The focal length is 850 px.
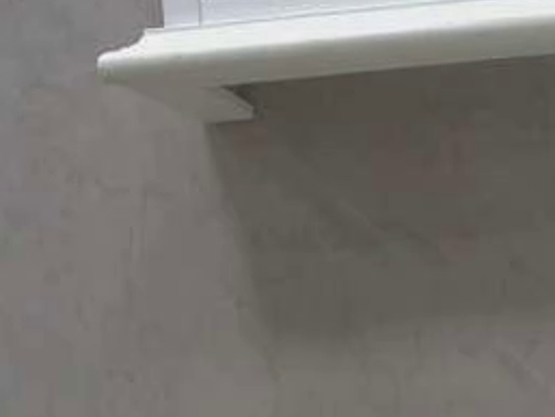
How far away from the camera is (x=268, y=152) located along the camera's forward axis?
498 millimetres

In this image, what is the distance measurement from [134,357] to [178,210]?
0.089 metres

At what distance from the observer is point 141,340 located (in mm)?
512

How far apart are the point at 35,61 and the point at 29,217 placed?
9.1cm

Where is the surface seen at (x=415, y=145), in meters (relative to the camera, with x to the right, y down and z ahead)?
(0.078, -0.035, 0.477)

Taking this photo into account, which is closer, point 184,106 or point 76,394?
point 184,106

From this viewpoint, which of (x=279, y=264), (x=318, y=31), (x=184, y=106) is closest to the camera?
(x=318, y=31)

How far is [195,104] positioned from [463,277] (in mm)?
171

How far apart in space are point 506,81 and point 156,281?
0.231 meters

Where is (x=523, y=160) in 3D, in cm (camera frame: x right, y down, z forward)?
(13.7, -2.7, 46.2)

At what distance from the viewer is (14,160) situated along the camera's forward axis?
53.8cm

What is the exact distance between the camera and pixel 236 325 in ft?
1.635

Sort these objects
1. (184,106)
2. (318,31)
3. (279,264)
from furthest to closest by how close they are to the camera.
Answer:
1. (279,264)
2. (184,106)
3. (318,31)

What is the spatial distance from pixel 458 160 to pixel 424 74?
52 mm

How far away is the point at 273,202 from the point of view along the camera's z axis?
0.497 meters

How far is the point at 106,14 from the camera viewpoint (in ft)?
1.731

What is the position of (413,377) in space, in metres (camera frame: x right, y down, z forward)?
(0.077, 0.095, 0.472)

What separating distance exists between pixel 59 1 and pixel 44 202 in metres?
0.117

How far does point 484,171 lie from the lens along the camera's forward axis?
46.7 cm

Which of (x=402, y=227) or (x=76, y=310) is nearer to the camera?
(x=402, y=227)

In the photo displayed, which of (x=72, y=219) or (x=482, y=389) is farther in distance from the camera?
(x=72, y=219)

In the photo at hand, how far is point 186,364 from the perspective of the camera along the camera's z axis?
50.5cm

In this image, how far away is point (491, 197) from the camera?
0.466 m
